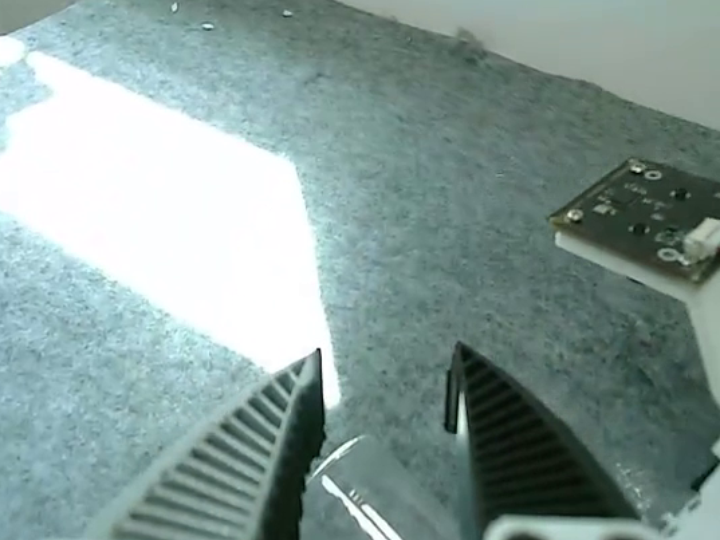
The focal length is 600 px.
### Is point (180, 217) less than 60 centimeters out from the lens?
Yes.

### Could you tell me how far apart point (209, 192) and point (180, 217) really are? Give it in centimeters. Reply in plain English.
Measured in 3D, the distance from point (209, 192) to point (180, 217) is 2.6 centimeters.

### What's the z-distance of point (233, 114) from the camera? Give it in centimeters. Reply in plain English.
Along the camera's viewing axis, point (233, 114) is 43.1 centimeters out.

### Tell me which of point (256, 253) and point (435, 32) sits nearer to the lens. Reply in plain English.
Between point (256, 253) and point (435, 32), the one closer to the camera is point (256, 253).

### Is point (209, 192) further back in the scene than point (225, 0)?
No.

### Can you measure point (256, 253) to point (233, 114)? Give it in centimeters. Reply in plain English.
From point (256, 253) to point (233, 114) it is 13.9 centimeters.

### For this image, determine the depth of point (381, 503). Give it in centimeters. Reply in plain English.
The distance from the camera to point (381, 503) comes out to 23.9 centimeters.

